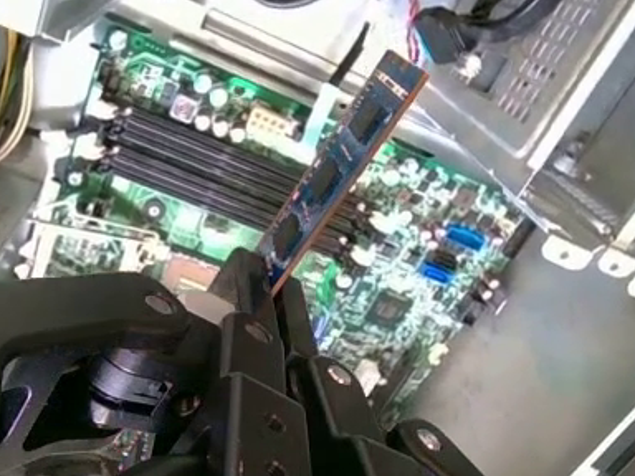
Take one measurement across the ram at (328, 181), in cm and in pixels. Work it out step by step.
True size ≈ 5.4 cm
Endpoints: (270, 267), (409, 62)
Size in pixels = √((409 − 270)² + (267 − 62)²) = 248 px
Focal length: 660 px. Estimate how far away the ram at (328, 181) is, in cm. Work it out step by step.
Distance from the camera = focal length × true size / size in pixels = 660 × 5.4 / 248 = 14.4 cm
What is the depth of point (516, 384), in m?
0.333
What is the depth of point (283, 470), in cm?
8.4
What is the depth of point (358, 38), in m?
0.304
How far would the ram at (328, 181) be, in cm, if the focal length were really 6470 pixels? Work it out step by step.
Distance from the camera = focal length × true size / size in pixels = 6470 × 5.4 / 248 = 140.9 cm
